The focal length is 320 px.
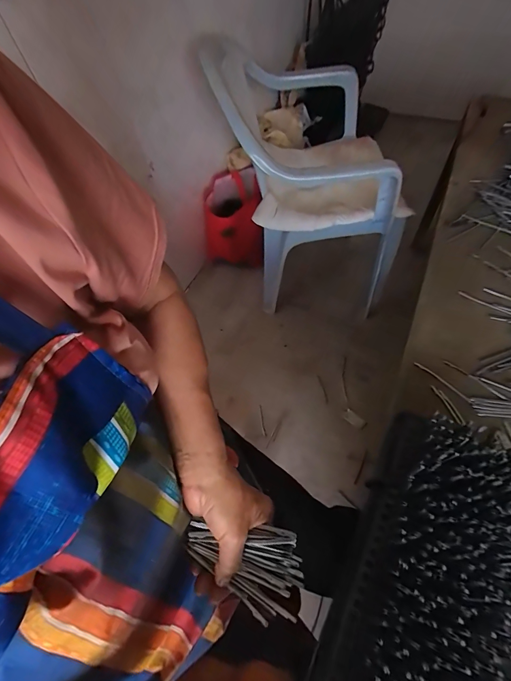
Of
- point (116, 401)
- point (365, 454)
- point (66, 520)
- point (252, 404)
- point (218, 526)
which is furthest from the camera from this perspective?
point (252, 404)

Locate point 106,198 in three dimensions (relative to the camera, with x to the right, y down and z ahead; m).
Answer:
(-0.109, -0.104, 0.236)

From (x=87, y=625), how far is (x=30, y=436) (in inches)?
6.53

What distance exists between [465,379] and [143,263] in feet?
1.66

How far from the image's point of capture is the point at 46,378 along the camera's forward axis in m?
0.18

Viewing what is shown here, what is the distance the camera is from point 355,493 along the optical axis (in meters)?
0.88

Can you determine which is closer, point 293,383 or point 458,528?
point 458,528

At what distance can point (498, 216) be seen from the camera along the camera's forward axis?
0.69 metres

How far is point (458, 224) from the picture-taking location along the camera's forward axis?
69.9cm

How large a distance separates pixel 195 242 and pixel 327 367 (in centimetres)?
69.9

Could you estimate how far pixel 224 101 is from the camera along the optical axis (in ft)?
2.12

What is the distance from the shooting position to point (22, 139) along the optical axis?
0.16 metres

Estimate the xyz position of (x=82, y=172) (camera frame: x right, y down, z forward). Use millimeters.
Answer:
(-115, -112, 213)

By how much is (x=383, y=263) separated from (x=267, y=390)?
55.3cm

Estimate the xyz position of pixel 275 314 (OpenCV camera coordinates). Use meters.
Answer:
(0.077, -0.100, 1.234)

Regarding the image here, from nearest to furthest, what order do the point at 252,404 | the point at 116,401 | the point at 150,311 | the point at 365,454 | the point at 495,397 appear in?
1. the point at 116,401
2. the point at 150,311
3. the point at 495,397
4. the point at 365,454
5. the point at 252,404

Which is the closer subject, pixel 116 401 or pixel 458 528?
pixel 116 401

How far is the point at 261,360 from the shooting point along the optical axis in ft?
3.76

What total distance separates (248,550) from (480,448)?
0.27 m

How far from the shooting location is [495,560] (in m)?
0.29

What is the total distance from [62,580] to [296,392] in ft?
2.90

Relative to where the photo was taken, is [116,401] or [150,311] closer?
[116,401]

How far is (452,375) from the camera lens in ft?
1.69
